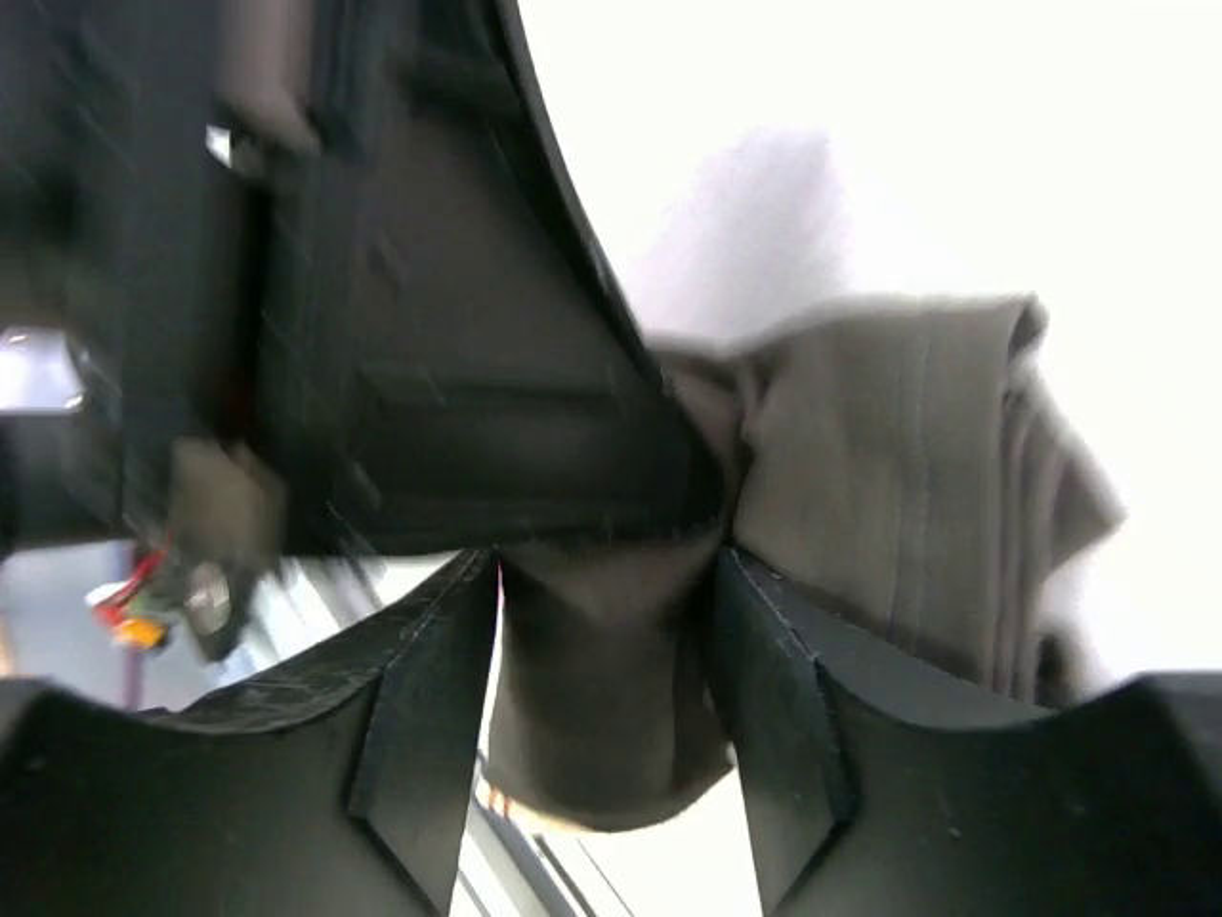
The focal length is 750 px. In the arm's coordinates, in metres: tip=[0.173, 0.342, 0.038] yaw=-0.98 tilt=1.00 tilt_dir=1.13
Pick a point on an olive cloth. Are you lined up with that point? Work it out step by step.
Olive cloth: at (909, 478)
Spot straight below the gripper: (679, 530)
Error right in the picture ≈ 0.055 m
Error up in the picture ≈ 0.016 m
Picture right, in the arm's axes = (cos(yaw), sin(yaw)) = (cos(-0.98), sin(-0.98)) = (0.557, -0.830)
Picture up, in the arm's axes = (-sin(yaw), cos(yaw)) = (0.830, 0.557)
Move = error right × picture right + error up × picture up = 0.055 × (0.557, -0.830) + 0.016 × (0.830, 0.557) = (0.044, -0.037) m
Target = tip + move = (0.173, 0.342) + (0.044, -0.037) = (0.217, 0.305) m
Distance to move = √(0.044² + (-0.037)²) = 0.057 m
Lined up (within 0.02 m)? 0.057 ≥ 0.02, so no
